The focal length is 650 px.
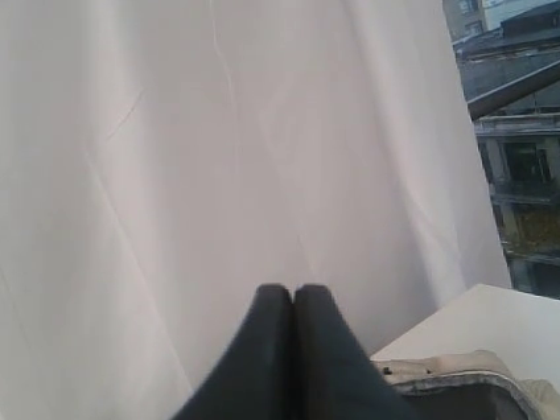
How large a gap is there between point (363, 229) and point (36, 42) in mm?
569

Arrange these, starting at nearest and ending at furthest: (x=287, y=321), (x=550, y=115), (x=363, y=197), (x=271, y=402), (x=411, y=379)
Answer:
(x=271, y=402) < (x=287, y=321) < (x=411, y=379) < (x=363, y=197) < (x=550, y=115)

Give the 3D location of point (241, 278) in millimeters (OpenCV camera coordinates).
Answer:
(-55, 95, 927)

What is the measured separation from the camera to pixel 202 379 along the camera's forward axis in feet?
2.97

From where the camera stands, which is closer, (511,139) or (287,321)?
(287,321)

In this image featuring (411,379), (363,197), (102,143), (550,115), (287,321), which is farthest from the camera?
(550,115)

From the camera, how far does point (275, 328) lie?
9.9cm

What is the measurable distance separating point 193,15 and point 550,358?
26.09 inches

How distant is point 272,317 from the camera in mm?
103

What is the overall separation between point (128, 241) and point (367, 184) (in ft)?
1.37

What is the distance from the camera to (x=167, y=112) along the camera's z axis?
0.85m

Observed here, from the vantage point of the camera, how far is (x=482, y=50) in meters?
2.85

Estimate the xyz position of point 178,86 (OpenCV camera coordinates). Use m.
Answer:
(-0.136, -0.166, 0.863)

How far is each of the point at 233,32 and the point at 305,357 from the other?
86.2cm

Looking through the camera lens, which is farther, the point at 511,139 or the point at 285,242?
the point at 511,139

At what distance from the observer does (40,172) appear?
0.77 metres

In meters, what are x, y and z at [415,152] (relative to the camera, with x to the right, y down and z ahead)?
(0.238, -0.101, 1.137)

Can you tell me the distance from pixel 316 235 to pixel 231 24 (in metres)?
0.34

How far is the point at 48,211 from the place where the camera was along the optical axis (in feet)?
2.54

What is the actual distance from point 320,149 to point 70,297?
1.398 ft

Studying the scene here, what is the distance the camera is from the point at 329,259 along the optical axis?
1019mm

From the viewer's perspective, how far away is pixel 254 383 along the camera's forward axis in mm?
85

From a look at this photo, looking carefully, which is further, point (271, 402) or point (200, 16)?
point (200, 16)
